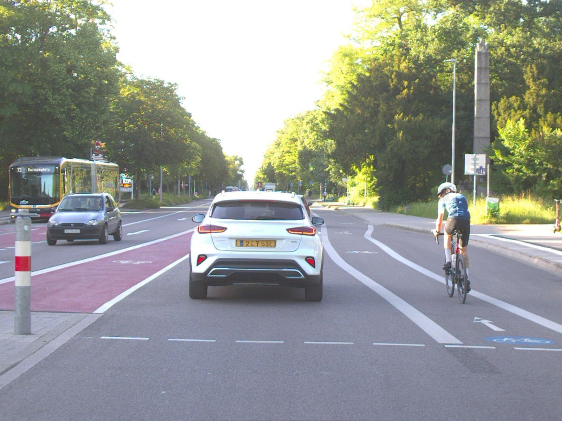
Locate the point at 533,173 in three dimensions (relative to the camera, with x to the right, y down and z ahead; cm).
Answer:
(1667, -242, 7930)

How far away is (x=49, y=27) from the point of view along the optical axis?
252 feet

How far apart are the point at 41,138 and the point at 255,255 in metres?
65.3

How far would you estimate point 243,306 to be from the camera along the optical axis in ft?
51.0

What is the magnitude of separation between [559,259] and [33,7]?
193ft

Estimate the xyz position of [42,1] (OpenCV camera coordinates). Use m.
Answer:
(-15.40, -13.46, 77.77)

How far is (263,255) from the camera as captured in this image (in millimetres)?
15083

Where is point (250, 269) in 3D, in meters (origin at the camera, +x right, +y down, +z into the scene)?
(-0.38, 0.74, 15.10)

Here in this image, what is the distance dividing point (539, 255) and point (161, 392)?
65.1 ft

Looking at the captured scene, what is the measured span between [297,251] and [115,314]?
7.98 ft

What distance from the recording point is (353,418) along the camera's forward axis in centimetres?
805

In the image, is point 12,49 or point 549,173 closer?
point 12,49

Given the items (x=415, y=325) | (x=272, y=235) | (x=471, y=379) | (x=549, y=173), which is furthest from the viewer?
(x=549, y=173)

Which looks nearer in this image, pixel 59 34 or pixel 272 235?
pixel 272 235

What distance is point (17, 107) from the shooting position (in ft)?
242

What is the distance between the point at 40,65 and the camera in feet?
253

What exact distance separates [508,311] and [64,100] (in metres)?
62.9

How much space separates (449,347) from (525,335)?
1.55 m

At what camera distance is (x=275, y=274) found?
49.4ft

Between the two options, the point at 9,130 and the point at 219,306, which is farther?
the point at 9,130

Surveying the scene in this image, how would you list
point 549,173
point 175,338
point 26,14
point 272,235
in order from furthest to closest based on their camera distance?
1. point 549,173
2. point 26,14
3. point 272,235
4. point 175,338

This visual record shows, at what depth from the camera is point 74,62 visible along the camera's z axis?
76124 millimetres

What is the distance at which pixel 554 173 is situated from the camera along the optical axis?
258 ft
